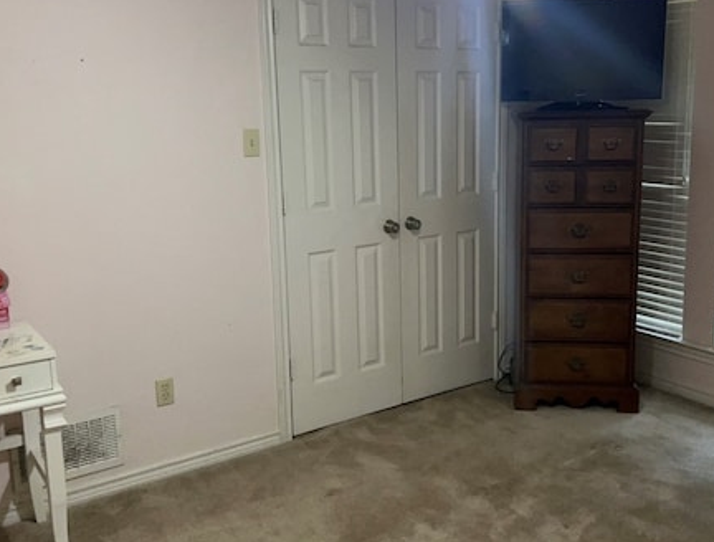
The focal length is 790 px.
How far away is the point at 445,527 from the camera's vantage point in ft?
8.66

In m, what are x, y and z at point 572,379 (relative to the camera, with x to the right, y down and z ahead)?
(0.97, 0.49, 3.53)

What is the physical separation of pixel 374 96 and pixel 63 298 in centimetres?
147

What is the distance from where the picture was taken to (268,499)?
114 inches

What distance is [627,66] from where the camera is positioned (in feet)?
11.0

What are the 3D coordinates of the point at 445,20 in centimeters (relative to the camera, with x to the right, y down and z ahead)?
(39, -112, 348)

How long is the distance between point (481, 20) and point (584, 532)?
2264mm

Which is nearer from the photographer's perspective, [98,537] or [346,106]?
[98,537]

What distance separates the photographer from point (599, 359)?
349 cm

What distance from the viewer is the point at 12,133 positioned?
2606 mm

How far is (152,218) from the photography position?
9.53ft

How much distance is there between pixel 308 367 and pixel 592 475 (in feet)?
4.03

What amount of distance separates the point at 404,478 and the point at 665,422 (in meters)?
1.23

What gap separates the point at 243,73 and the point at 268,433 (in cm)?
145

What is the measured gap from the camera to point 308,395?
340 cm

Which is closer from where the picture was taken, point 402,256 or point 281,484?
point 281,484

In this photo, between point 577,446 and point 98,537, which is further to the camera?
point 577,446

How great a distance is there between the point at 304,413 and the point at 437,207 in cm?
110

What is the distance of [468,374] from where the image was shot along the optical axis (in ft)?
12.8

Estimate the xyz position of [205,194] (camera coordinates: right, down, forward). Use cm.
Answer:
(-56, -29, 300)

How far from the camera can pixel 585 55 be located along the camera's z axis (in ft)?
11.1
